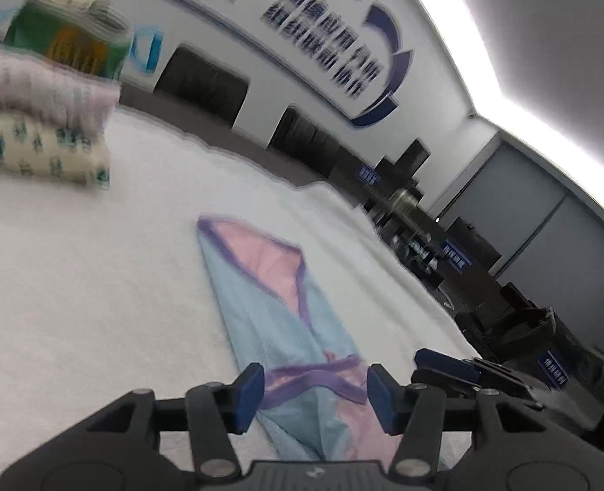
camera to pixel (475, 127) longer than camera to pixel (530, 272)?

yes

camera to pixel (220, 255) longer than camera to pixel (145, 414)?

yes

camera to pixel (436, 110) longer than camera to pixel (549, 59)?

yes

